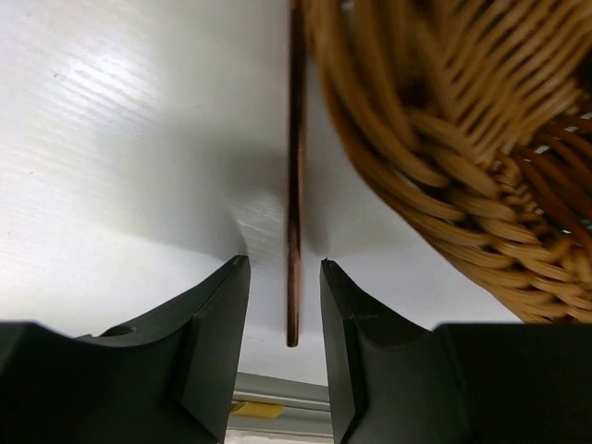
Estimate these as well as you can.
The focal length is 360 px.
[request] Determine the distance from point 30,62 to point 107,39. (Unit: millimeters) Answer in JSON.
[reply] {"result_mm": 21}
[request] nearer the camera? point 526,245 or point 583,119
Answer in JSON.
[reply] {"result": "point 526,245"}
[request] Point 30,62: less than 73 millimetres from camera? Answer in JSON.
[reply] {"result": false}
[request] What's the camera depth reading for point 116,91? (Unit: millimeters) Answer in JSON.
[reply] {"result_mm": 100}
[request] What is the distance between the camera and point 225,19? (Unit: millimeters) Answer in JSON.
[reply] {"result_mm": 93}
[request] need distance point 413,191 to point 583,119
(Unit: millimeters) Answer in JSON.
[reply] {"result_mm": 93}
